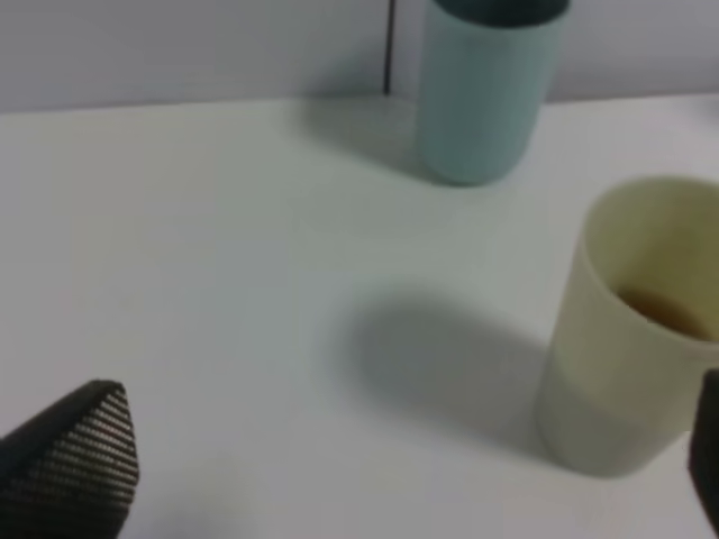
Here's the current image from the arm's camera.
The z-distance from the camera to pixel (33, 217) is 327 millimetres.
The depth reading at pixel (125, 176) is 354 millimetres.
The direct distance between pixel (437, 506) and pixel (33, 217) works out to 230 millimetres.
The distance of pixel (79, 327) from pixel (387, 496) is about 142 millimetres.
